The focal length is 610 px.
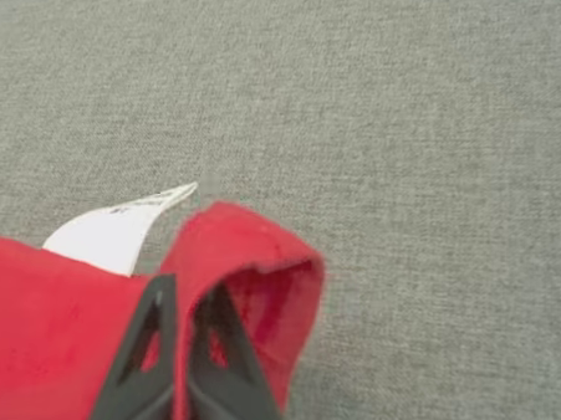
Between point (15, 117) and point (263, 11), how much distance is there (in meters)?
0.108

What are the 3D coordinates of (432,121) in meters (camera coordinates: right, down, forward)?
(0.045, -0.027, 0.199)

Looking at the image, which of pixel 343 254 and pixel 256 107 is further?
pixel 256 107

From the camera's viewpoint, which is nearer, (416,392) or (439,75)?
(416,392)

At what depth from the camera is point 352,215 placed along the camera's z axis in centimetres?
18.5

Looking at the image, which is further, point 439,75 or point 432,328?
point 439,75

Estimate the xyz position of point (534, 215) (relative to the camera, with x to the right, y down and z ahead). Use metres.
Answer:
(0.065, 0.002, 0.176)

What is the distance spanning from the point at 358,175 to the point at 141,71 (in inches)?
4.01

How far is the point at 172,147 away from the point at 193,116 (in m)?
0.015

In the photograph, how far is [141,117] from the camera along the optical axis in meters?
0.224

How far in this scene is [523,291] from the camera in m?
0.164

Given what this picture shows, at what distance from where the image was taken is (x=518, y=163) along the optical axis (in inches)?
7.32

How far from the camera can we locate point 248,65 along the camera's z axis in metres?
0.229

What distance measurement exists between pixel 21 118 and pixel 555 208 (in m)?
0.191

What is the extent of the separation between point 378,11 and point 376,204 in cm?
8.5

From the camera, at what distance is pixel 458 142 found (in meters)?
0.193

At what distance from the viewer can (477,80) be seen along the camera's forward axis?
0.206m

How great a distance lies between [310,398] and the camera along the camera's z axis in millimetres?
157

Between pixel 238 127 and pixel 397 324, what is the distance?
0.285 feet

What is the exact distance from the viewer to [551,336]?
15.7 centimetres

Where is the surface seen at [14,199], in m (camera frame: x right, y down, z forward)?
(-0.097, -0.004, 0.213)
